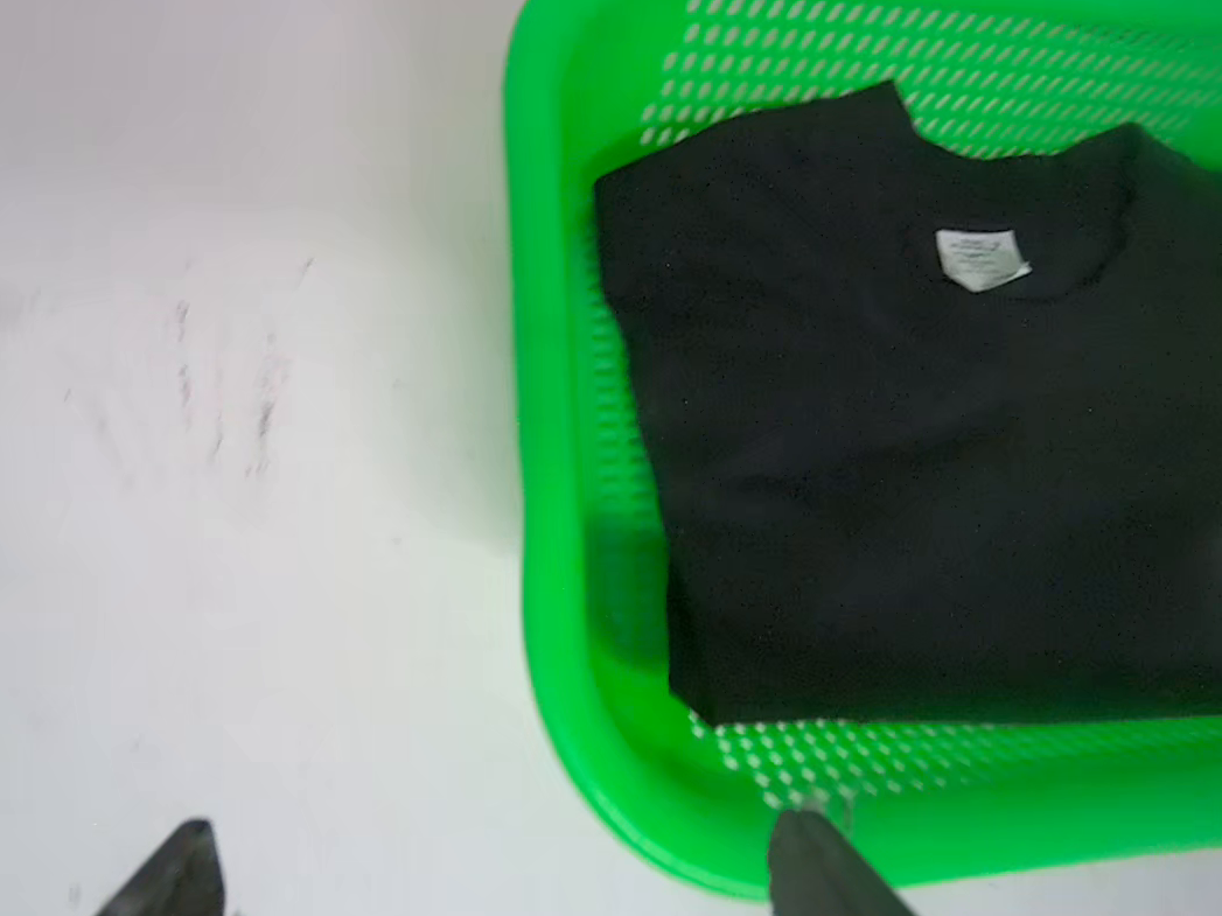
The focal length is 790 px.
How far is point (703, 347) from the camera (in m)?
0.295
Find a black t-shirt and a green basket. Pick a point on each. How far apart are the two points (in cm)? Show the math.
Black t-shirt: at (961, 361), depth: about 31.4 cm
Green basket: at (689, 20), depth: about 25.9 cm
Gap across the image: about 15.9 cm
Depth gap = 31.4 - 25.9 = 5.5 cm
Total distance = sqrt(gap across the image^2 + depth gap^2) = sqrt(15.9^2 + 5.5^2) = 16.8 cm
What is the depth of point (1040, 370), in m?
0.317
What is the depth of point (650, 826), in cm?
18.7
